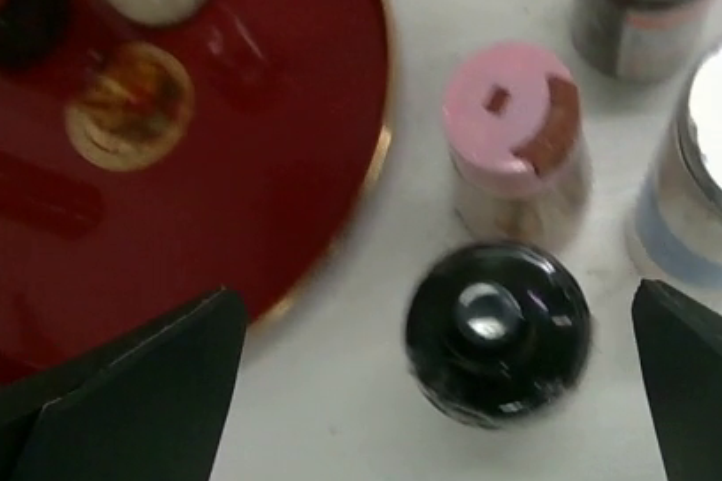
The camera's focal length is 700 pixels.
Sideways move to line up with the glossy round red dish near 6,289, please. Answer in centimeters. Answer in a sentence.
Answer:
In the left-right direction, the glossy round red dish near 6,289 is displaced from the claw by 22.5 centimeters left.
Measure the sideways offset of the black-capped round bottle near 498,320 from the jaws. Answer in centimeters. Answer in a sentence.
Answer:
The horizontal offset in the image from the tool tip to the black-capped round bottle near 498,320 is 1.6 centimeters right.
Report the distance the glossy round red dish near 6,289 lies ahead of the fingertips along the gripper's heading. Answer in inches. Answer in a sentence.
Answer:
In the gripper's forward direction, the gap from the tips to the glossy round red dish near 6,289 measures 4.6 inches.
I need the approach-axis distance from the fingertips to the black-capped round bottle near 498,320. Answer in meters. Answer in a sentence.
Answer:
Depth-wise, along the approach, the black-capped round bottle near 498,320 lies in front of the fingers by 0.018 meters.
